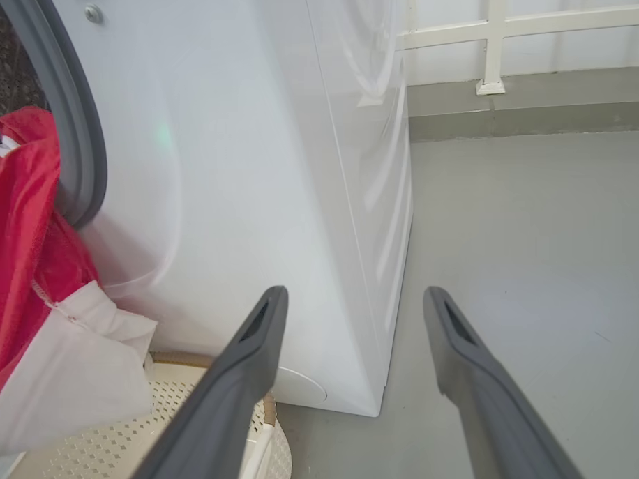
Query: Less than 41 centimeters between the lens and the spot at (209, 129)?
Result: Yes
